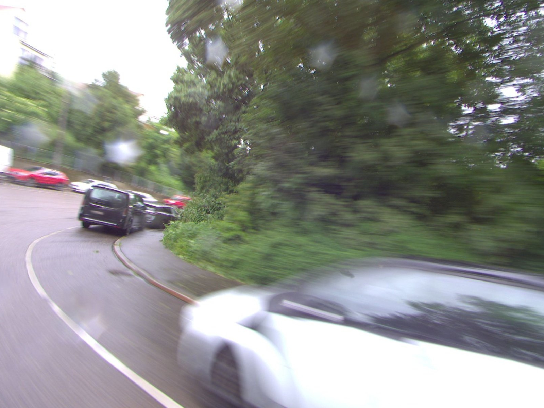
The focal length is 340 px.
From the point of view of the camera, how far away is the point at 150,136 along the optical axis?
43.9 meters

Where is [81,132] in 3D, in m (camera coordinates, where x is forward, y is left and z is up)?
(35.15, 19.45, 7.06)

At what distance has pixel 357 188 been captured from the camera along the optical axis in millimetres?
8168

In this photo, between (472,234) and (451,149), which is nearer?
(472,234)

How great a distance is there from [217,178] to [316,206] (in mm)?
11153

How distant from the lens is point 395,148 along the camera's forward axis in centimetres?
675

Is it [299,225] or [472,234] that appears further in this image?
[299,225]

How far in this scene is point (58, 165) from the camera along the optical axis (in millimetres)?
33561

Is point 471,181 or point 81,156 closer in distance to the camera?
point 471,181

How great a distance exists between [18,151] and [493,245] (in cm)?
3733

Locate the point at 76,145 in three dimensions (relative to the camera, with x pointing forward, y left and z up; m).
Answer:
(39.62, 22.47, 6.46)

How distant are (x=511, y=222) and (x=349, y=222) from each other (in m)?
2.94

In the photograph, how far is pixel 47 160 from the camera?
33.4 metres

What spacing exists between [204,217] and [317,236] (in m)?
9.75

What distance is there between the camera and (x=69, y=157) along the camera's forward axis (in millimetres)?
36407

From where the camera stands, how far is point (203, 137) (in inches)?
769

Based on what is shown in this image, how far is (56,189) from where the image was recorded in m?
29.3

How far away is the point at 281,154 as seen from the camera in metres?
7.73

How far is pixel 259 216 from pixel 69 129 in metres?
35.2

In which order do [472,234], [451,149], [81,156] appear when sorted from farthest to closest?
[81,156], [451,149], [472,234]

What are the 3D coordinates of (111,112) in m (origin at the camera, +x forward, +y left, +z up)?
(38.19, 17.78, 9.81)

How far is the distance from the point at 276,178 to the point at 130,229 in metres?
9.84

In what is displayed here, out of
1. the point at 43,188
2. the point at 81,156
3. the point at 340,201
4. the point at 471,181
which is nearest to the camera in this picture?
the point at 471,181
